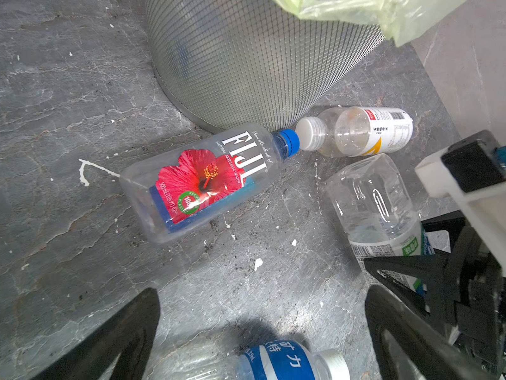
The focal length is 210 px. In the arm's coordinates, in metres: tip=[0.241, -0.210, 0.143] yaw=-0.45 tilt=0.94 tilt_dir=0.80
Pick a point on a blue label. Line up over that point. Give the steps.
Blue label: pixel (277, 359)
Where the gripper would land: (209, 290)
Offset right in the image ≈ 0.049 m
Offset up in the image ≈ -0.045 m
Image right, in the arm's axes = (cos(yaw), sin(yaw)) = (cos(-0.45), sin(-0.45)) = (0.900, -0.435)
Image up, in the arm's axes = (-sin(yaw), cos(yaw)) = (0.435, 0.900)
Move = offset right * image right + offset up * image up = 0.049 * (0.900, -0.435) + (-0.045) * (0.435, 0.900) = (0.025, -0.062) m
Goal = tip + move = (0.241, -0.210) + (0.025, -0.062) = (0.266, -0.272) m
Distance to move = sqrt(0.025^2 + (-0.062)^2) = 0.067 m
Lined up already (within 0.02 m)? 0.067 >= 0.02, so no
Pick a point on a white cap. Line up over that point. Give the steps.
White cap: pixel (311, 129)
Where the gripper would land: (209, 290)
Offset right in the image ≈ 0.097 m
Offset up in the image ≈ 0.167 m
Image right, in the arm's axes = (cos(yaw), sin(yaw)) = (cos(-0.45), sin(-0.45)) = (0.900, -0.435)
Image up, in the arm's axes = (-sin(yaw), cos(yaw)) = (0.435, 0.900)
Move = offset right * image right + offset up * image up = 0.097 * (0.900, -0.435) + 0.167 * (0.435, 0.900) = (0.160, 0.108) m
Goal = tip + move = (0.241, -0.210) + (0.160, 0.108) = (0.401, -0.102) m
Distance to move = sqrt(0.160^2 + 0.108^2) = 0.193 m
Lined up already (within 0.02 m)? 0.193 >= 0.02, so no
